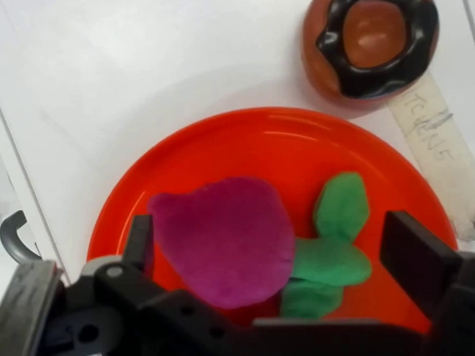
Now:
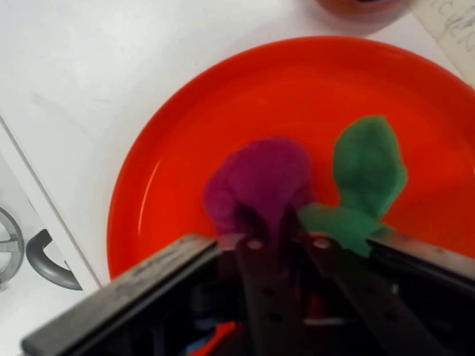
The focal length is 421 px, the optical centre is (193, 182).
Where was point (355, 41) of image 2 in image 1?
[338, 121]
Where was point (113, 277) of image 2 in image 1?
hidden
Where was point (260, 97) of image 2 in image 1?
[246, 154]
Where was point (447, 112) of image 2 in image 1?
[401, 198]
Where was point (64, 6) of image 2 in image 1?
[83, 37]
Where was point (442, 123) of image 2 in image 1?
[396, 207]
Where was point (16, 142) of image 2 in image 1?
[18, 152]
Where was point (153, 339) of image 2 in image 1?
on the gripper
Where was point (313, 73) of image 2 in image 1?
[295, 142]
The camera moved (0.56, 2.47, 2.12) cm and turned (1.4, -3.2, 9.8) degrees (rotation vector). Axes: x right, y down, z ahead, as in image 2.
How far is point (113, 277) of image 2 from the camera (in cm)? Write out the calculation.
Match in image 1: hidden, so can't triangulate
Depth ≈ 19.4 cm
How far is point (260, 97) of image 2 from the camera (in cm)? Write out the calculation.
Match in image 1: (246, 154)
Lens distortion: small
Corrected for the turn = (246, 154) rotated by (-1.4, 3.2, -9.8) degrees = (265, 153)
Disparity in y = 153 - 97 = 56 px
Pixels from centre = 153 - 182 = -29 px
Depth = (focal length * move down - pixels from centre * move ahead) / disparity = (421 * 2.47 - (-29) * 2.12) / 56 = (1039.87 - (-61.48)) / 56 = 1101.35 / 56 = 19.7 cm
